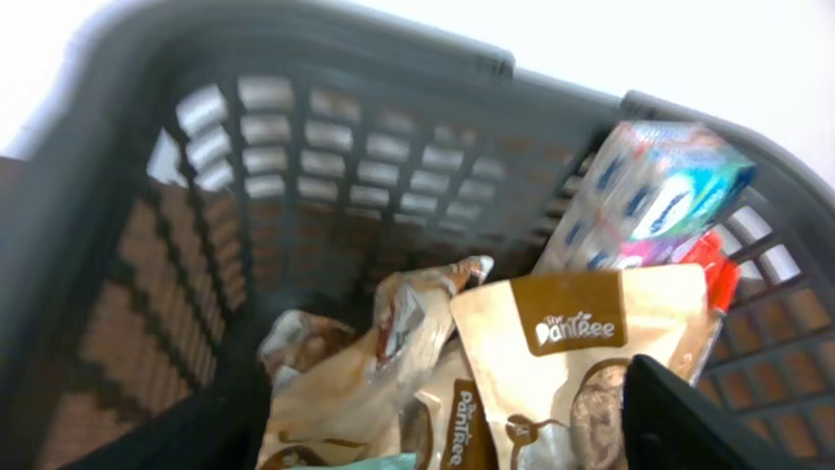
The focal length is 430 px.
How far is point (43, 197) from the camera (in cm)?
11.4
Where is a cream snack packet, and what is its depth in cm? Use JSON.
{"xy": [337, 405], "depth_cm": 28.1}
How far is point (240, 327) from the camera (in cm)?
32.5
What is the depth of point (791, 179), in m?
0.29
